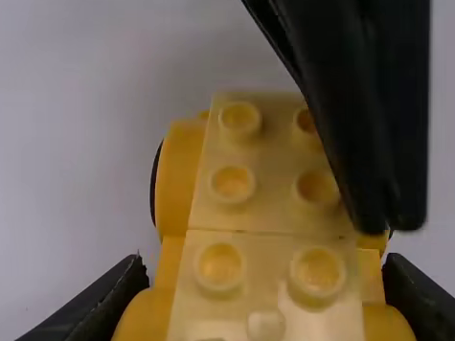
Question: Distance of the yellow block assembly located at <266, 310> from the gripper fingertips?
Answer: 33 mm

